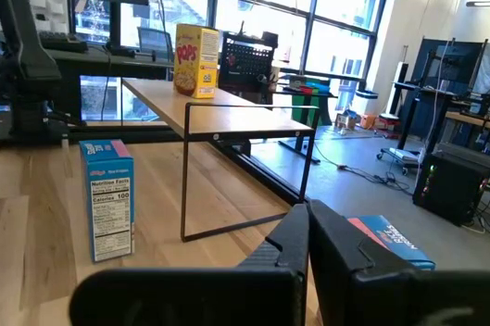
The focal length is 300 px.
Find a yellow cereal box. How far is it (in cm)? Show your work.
Location: (197, 38)
Edge pixels: (175, 60), (217, 62)
Size in the image = sqrt((217 - 175)^2 + (62 - 60)^2) = 42 px
True size: about 8.1 cm
Distance = focal length * true size / size in the image = 300 * 8.1 / 42 = 57.9 cm
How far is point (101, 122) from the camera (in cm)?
75.4
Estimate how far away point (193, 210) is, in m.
0.46
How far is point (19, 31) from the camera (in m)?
0.54
